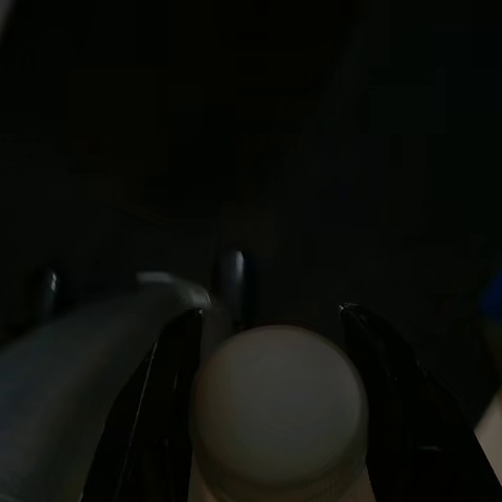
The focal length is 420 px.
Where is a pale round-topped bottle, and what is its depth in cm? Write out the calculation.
Position in the image: (277, 412)
Edges: (191, 413), (367, 413)
Apparent size = 367 - 191 = 176 px
Real size ≈ 3.4 cm
Distance from the camera = focal length · real size / apparent size = 420 · 3.4 / 176 = 8.1 cm
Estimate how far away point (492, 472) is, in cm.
6.6
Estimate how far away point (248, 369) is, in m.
0.085
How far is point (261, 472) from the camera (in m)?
0.073
